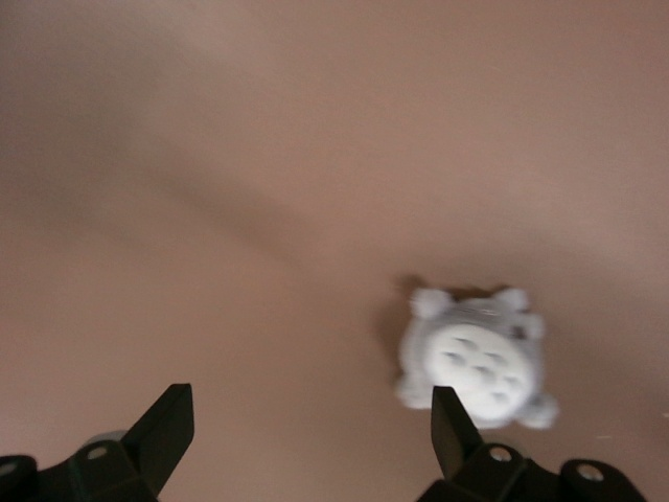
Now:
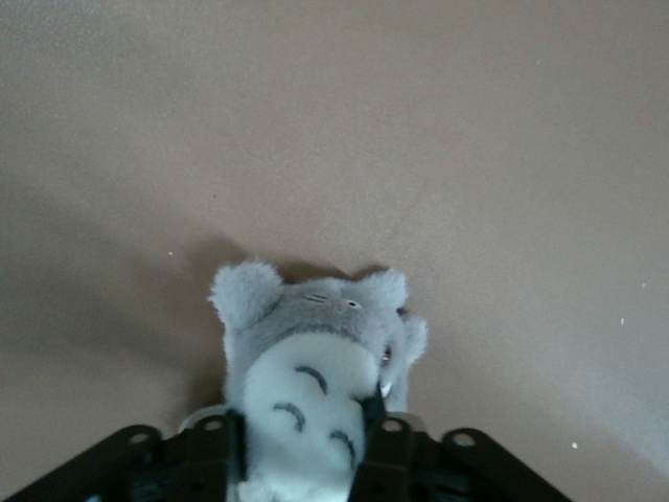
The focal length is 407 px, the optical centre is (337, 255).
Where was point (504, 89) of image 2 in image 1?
[585, 177]
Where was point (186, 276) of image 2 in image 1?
[398, 296]
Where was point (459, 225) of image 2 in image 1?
[558, 261]
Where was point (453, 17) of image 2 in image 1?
[548, 143]
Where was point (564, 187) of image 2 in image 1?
[637, 232]
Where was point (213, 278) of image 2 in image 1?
[412, 296]
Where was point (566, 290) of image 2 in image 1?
[644, 300]
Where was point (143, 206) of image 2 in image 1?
[379, 262]
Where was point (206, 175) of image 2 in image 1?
[409, 244]
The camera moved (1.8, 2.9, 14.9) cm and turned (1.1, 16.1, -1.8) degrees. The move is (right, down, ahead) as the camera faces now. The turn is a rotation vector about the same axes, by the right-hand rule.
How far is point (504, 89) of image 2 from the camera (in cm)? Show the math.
In image 1: (585, 177)
Lens distortion: small
Corrected for the turn = (585, 177) rotated by (-1.1, -16.1, 1.8) degrees = (449, 199)
Shift in y = 199 − 89 = 110 px
Pixels from centre = 199 − 255 = -56 px
Depth = (focal length × move down − pixels from centre × move ahead) ÷ shift = (407 × 2.9 − (-56) × 14.9) ÷ 110 = (1180.3 − (-834.4)) ÷ 110 = 2014.7 ÷ 110 = 18.3 cm
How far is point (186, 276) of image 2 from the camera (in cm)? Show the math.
In image 1: (398, 296)
Lens distortion: small
Corrected for the turn = (398, 296) rotated by (-1.1, -16.1, 1.8) degrees = (281, 304)
Shift in x = 281 − 186 = 95 px
Pixels from centre = 281 − 337 = -56 px
Depth = (focal length × move right − pixels from centre × move ahead) ÷ shift = (407 × 1.8 − (-56) × 14.9) ÷ 95 = (732.6 − (-834.4)) ÷ 95 = 1567 ÷ 95 = 16.5 cm
